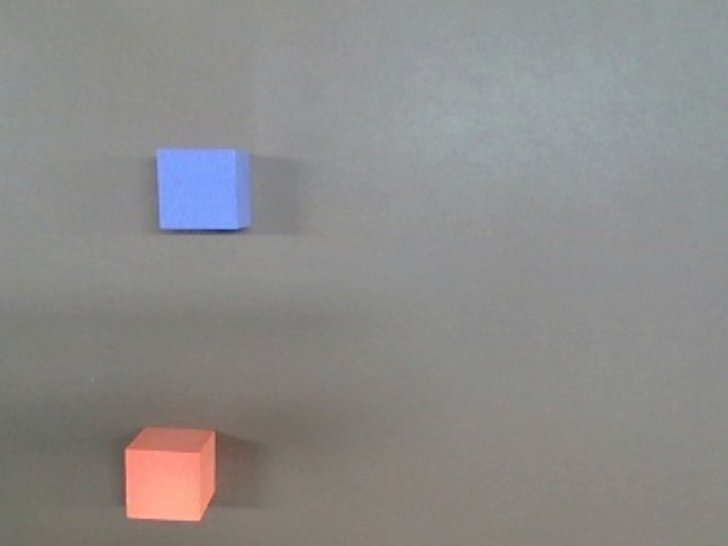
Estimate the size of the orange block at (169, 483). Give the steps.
True span ≈ 7.8 cm
Edges: (169, 428), (169, 519)
Span in pixels = 519 − 428 = 91 px
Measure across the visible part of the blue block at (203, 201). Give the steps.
True span ≈ 5.9 cm
Edges: (203, 150), (203, 230)
Span in pixels = 230 − 150 = 80 px
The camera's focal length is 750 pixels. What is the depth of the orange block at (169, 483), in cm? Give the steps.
Depth = focal length × true span / span in pixels = 750 × 7.8 / 91 = 64.3 cm
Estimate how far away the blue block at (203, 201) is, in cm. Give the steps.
Depth = focal length × true span / span in pixels = 750 × 5.9 / 80 = 55.3 cm
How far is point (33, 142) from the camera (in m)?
0.621
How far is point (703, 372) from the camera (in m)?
0.653
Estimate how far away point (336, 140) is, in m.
0.618
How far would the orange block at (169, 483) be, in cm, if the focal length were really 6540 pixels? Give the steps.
Depth = focal length × true span / span in pixels = 6540 × 7.8 / 91 = 560.6 cm
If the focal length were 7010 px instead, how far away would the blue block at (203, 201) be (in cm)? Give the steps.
Depth = focal length × true span / span in pixels = 7010 × 5.9 / 80 = 517.0 cm
